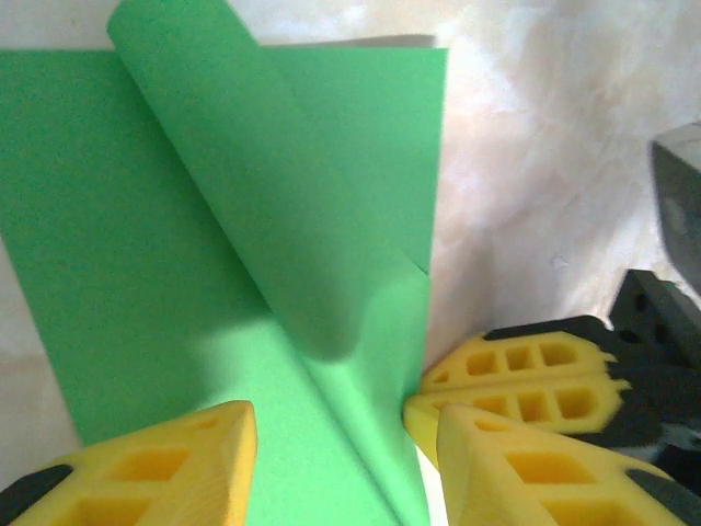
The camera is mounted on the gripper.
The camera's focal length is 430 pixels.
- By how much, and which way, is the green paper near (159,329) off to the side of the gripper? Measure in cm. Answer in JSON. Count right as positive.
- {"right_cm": -3.8}
